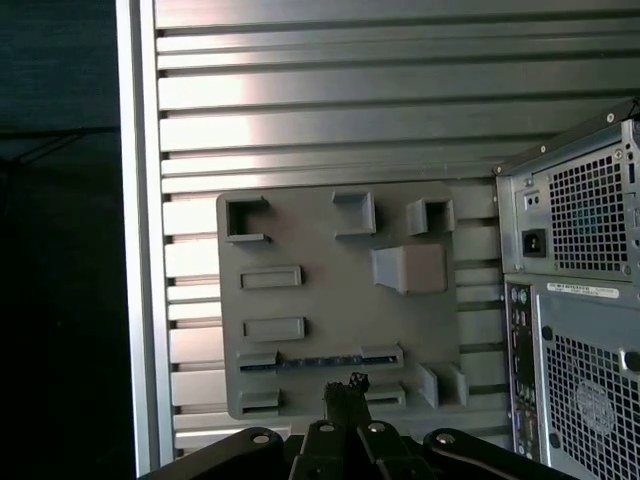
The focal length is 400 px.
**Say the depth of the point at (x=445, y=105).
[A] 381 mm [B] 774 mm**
A

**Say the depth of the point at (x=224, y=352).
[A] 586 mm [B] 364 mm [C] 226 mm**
B

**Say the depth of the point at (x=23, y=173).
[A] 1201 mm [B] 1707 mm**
A

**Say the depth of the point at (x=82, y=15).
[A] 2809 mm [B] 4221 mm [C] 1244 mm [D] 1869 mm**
C

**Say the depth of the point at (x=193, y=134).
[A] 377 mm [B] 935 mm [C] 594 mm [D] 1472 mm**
A

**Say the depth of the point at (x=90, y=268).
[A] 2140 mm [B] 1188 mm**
B

